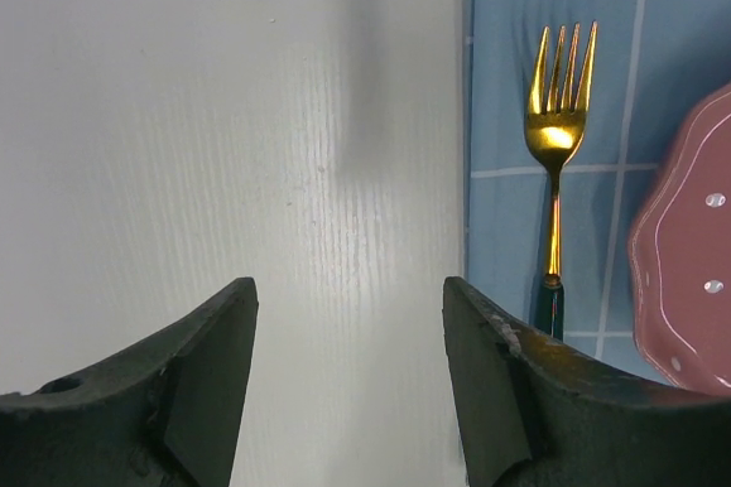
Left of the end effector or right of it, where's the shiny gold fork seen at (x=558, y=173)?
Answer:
right
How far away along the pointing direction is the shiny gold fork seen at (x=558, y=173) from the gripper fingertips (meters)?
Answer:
0.070m
